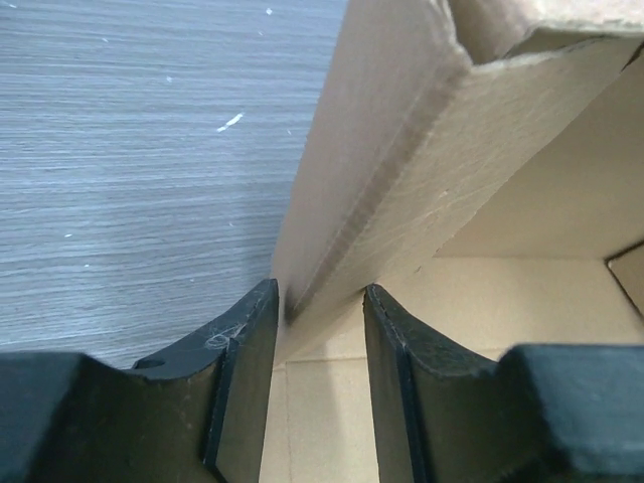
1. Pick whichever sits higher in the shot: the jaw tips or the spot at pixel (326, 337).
the jaw tips
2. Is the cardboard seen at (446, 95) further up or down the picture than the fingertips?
up
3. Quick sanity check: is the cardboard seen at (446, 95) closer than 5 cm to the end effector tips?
no
